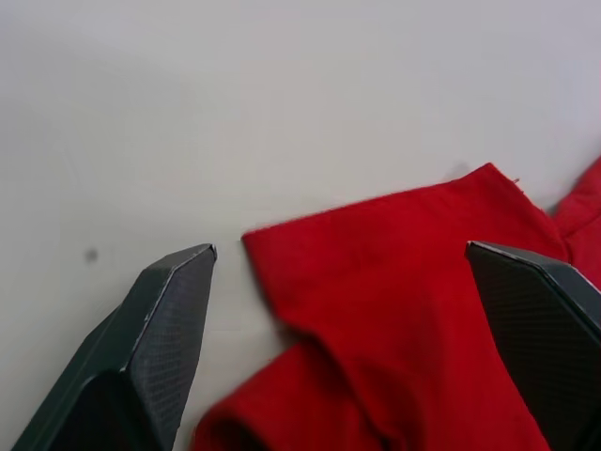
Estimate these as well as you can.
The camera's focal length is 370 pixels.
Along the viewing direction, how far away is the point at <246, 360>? Around 106mm
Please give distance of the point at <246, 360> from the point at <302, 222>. Around 54mm
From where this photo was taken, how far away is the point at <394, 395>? Around 92mm
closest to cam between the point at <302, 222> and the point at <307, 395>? The point at <307, 395>
